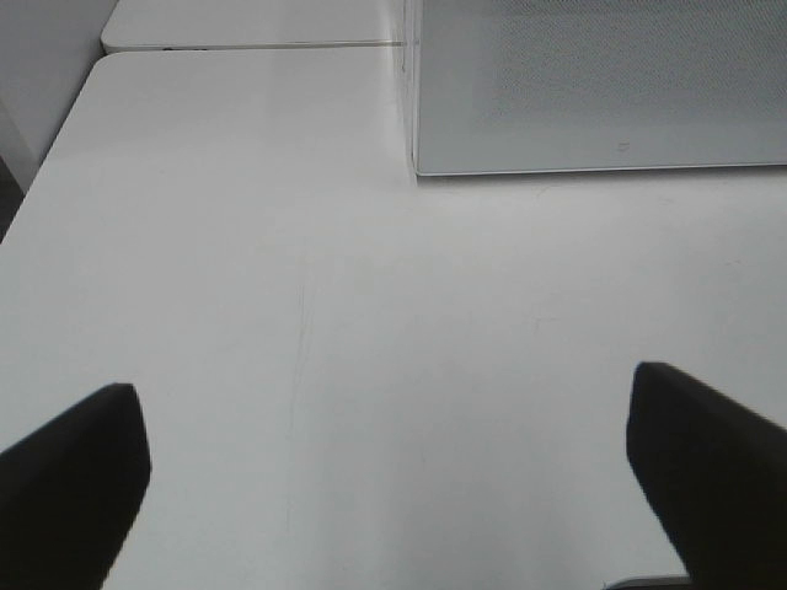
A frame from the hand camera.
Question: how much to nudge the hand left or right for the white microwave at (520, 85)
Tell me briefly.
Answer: Looks like 101 mm right.

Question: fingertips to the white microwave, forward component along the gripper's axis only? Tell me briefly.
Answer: 366 mm along the approach axis.

